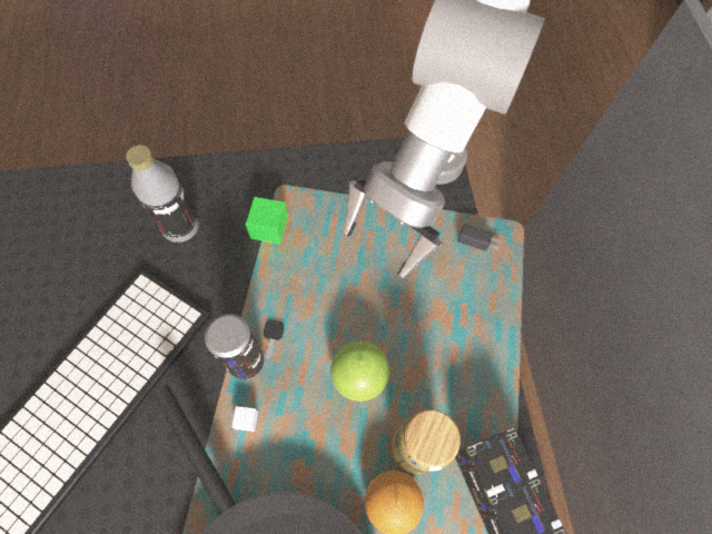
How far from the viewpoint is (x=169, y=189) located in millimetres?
680

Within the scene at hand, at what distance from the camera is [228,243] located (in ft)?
2.604

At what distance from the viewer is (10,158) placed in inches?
62.39

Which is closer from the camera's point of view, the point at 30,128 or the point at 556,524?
the point at 556,524

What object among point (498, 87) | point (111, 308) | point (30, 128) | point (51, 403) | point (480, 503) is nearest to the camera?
point (498, 87)

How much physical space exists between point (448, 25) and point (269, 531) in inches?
23.33

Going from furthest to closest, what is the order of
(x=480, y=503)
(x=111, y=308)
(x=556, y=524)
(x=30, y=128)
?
(x=30, y=128), (x=111, y=308), (x=480, y=503), (x=556, y=524)

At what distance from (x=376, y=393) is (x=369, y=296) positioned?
15.9cm

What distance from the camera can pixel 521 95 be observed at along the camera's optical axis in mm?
1755

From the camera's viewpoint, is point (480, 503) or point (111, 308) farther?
point (111, 308)

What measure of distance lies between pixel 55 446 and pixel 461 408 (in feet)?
1.752

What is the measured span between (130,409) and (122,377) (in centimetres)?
4.5

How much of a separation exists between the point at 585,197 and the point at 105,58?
1.637 m

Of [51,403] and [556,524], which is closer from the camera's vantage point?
[556,524]

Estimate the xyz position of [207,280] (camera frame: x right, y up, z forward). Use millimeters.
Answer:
(-225, -21, 767)

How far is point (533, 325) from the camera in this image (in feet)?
4.324

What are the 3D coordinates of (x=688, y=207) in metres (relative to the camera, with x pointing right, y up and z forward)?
(0.483, 0.087, 0.738)

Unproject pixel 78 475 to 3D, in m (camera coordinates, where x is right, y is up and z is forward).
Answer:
(-0.350, -0.263, 0.640)

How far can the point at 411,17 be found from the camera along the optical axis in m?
1.893

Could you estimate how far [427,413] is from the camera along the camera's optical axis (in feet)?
1.852

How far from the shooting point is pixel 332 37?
1.838 m

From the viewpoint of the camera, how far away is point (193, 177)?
841 mm

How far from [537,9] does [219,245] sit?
1736 mm
